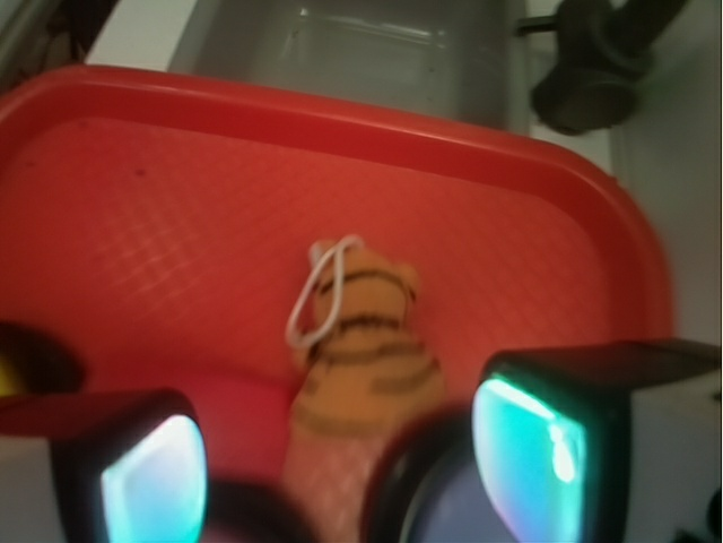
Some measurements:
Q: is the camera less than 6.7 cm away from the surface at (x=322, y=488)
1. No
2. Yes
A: 1
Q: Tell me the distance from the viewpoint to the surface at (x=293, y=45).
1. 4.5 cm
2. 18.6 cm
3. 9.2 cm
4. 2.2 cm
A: 2
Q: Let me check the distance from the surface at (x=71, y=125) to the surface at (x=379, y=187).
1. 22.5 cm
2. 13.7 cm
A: 2
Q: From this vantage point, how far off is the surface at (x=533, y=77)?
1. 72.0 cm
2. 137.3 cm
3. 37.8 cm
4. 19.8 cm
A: 4
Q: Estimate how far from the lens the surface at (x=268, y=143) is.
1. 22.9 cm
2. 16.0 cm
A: 2
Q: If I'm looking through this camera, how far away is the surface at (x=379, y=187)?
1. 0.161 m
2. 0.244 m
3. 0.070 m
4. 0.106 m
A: 1
